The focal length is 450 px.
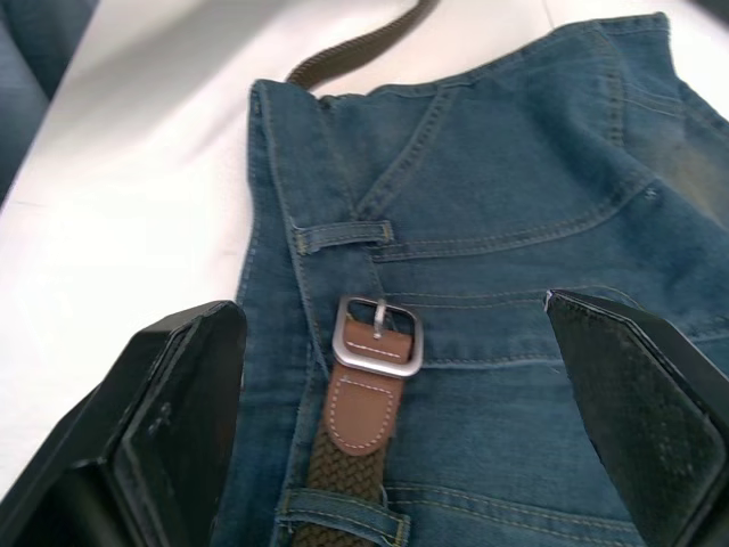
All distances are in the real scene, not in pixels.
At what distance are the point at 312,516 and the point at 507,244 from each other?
17.9 centimetres

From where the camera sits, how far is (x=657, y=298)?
23.4 centimetres

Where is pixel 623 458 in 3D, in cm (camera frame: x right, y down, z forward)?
(4.3, 3.1, 7.3)

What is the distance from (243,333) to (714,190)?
0.33 meters

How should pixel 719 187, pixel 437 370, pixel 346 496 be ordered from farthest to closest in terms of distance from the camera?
pixel 719 187 → pixel 437 370 → pixel 346 496

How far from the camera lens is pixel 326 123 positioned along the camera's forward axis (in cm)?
28.1

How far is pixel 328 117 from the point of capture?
28.7cm

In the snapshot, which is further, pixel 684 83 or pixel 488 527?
pixel 684 83

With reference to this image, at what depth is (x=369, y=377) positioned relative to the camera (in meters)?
0.19

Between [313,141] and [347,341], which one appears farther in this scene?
[313,141]

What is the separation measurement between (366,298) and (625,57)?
0.30 metres

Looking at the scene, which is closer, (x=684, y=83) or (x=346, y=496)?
(x=346, y=496)

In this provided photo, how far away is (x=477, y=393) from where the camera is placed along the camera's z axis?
0.21 meters

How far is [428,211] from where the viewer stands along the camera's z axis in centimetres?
26.9

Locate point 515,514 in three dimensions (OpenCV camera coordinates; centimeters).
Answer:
(6.2, 10.0, 18.1)

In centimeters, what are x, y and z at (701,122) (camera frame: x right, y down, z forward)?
(24.8, -11.0, 32.3)

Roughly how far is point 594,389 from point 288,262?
0.571 feet

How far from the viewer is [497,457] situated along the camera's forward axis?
19.4 cm

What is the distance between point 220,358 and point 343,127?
0.762 feet

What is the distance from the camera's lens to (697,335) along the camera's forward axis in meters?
0.22

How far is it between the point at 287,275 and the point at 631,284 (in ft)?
0.61

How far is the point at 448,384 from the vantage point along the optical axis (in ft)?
0.69

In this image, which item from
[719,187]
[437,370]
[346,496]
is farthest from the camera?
[719,187]
